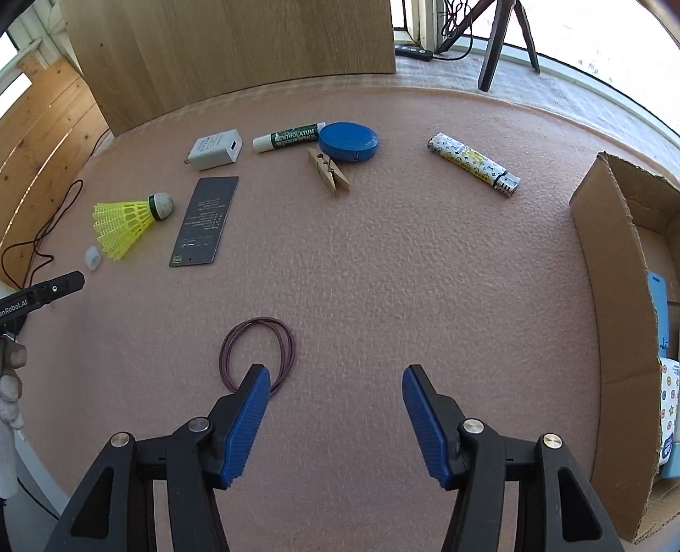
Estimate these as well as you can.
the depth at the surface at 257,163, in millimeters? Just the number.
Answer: 249
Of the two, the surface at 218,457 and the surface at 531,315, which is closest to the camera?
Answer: surface at 218,457
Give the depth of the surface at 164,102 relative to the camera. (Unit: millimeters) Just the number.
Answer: 355
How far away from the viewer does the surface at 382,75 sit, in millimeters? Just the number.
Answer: 301
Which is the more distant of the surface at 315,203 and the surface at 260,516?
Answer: surface at 315,203
